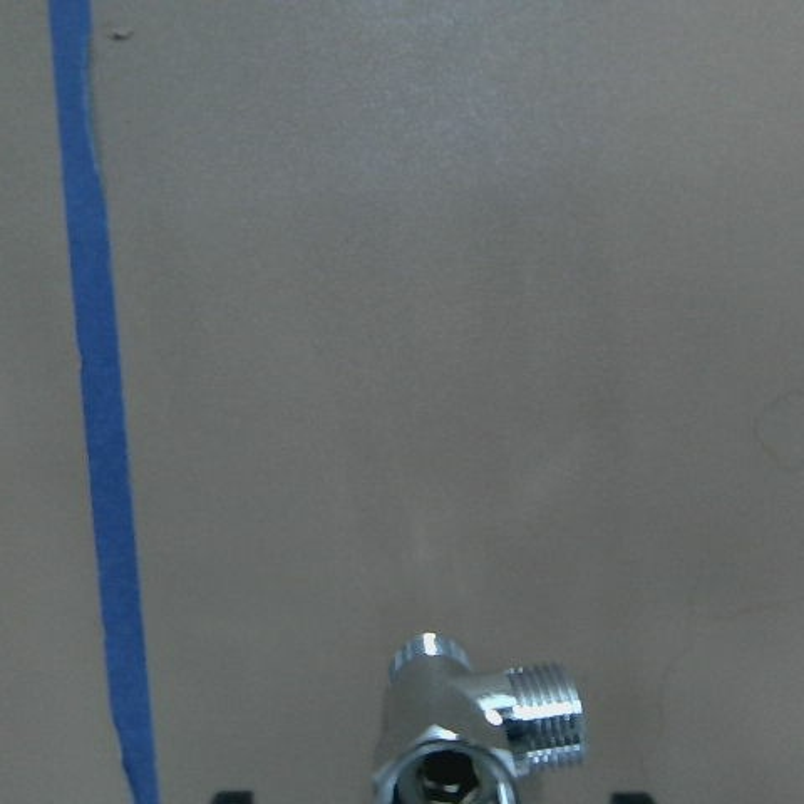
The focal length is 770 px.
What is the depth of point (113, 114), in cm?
17.8
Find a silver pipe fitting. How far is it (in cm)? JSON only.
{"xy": [468, 732], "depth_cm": 13.5}
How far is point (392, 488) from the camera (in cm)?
18.2
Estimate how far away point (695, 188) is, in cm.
17.8
